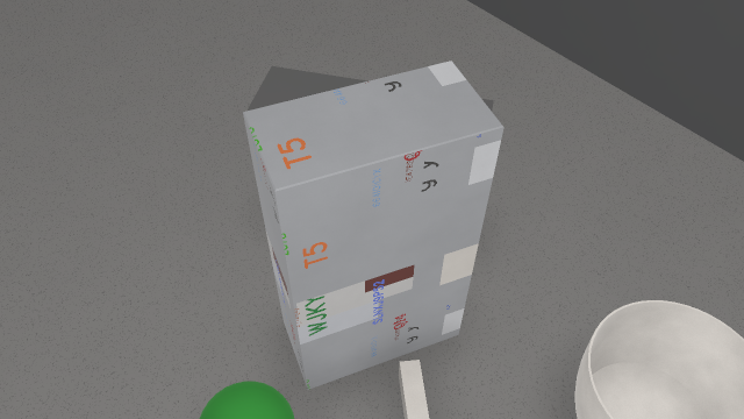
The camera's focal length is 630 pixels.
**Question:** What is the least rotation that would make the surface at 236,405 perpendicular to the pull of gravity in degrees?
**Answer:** 9 degrees

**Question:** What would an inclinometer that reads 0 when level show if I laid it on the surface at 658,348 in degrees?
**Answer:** 77 degrees

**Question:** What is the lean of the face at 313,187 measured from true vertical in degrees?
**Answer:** 0 degrees

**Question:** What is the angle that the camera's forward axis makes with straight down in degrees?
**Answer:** 41 degrees

